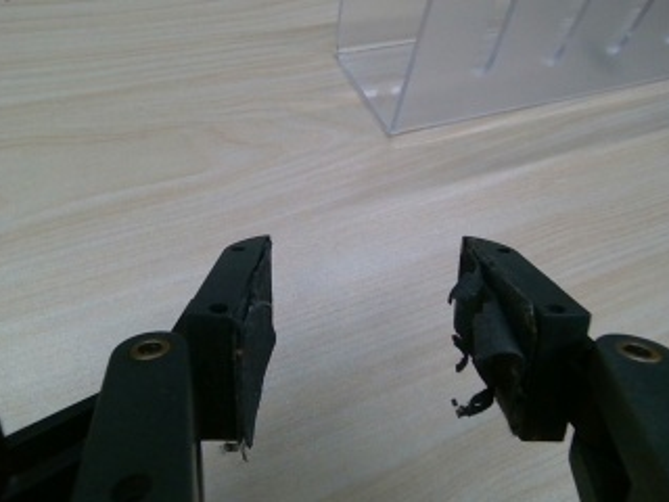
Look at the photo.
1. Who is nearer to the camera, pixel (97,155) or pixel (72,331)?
pixel (72,331)
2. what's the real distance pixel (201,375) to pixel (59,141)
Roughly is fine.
about 6 inches
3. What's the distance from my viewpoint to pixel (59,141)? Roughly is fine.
about 7 inches
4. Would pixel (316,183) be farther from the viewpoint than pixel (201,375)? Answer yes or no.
yes
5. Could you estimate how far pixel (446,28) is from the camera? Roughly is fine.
about 6 inches
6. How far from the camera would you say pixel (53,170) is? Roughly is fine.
about 7 inches
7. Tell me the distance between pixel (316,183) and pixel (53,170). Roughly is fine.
about 4 inches
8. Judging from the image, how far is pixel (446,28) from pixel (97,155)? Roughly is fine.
about 5 inches
